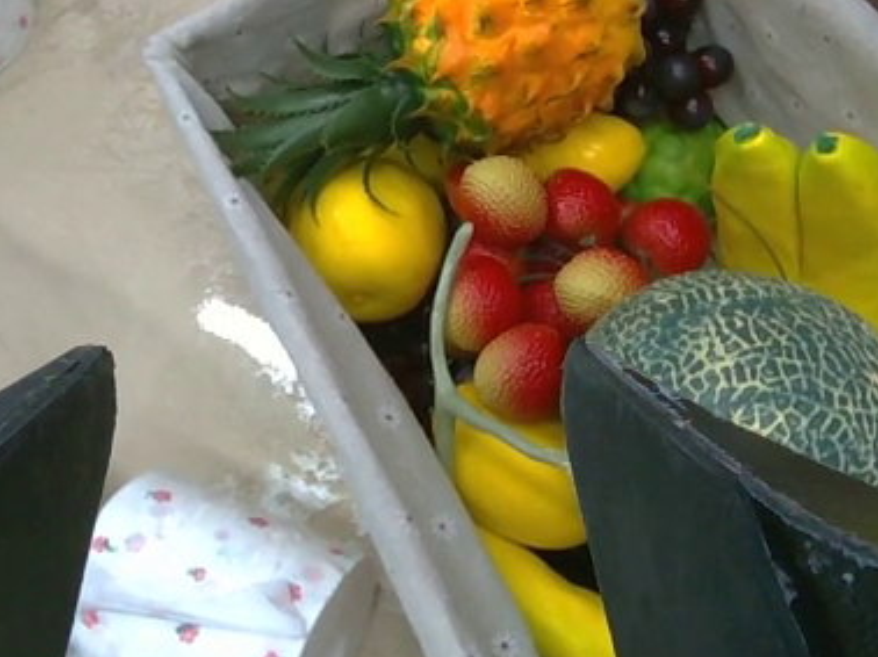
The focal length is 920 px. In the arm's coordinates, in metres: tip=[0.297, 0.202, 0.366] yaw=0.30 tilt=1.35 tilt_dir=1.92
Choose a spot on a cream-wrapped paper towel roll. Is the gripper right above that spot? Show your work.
Cream-wrapped paper towel roll: pixel (219, 627)
Going straight down, the gripper lands at: (467, 557)
Gap right in the picture ≈ -0.106 m
Gap up in the picture ≈ -0.020 m
Picture right, in the arm's axes = (cos(yaw), sin(yaw)) = (cos(0.30), sin(0.30)) = (0.955, 0.296)
Picture up, in the arm's axes = (-sin(yaw), cos(yaw)) = (-0.296, 0.955)
Move = gap right * picture right + gap up * picture up = -0.106 * (0.955, 0.296) + (-0.020) * (-0.296, 0.955) = (-0.095, -0.050) m
Goal = tip + move = (0.297, 0.202) + (-0.095, -0.050) = (0.202, 0.152) m
Length of the move = sqrt((-0.095)^2 + (-0.050)^2) = 0.107 m
Lined up (within 0.02 m)? 0.107 >= 0.02, so no
